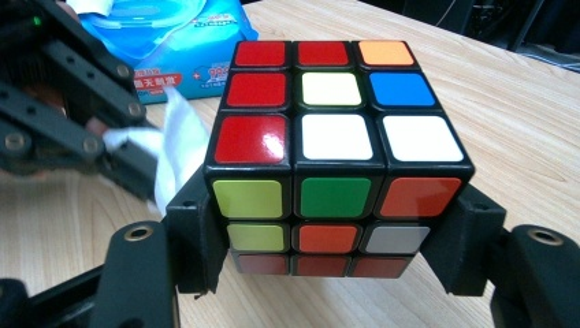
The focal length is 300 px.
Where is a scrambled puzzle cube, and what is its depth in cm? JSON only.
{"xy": [334, 149], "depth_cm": 5.8}
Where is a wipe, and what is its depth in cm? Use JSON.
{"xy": [174, 146], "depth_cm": 12.1}
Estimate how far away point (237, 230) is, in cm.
7.2
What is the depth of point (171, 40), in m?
0.26
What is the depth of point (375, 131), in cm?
6.2
